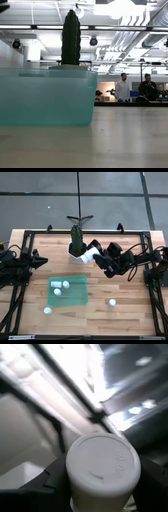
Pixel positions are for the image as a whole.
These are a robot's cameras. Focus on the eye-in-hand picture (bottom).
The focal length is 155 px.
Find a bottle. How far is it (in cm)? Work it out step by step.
Location: (102, 468)
Edges: (67, 473), (140, 473)
Apparent size = 140 - 67 = 73 px
Actual size ≈ 3.6 cm
Distance from the camera = focal length * actual size / apparent size = 155 * 3.6 / 73 = 7.6 cm
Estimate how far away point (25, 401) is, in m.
0.66
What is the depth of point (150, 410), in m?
3.69
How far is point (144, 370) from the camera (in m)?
3.20
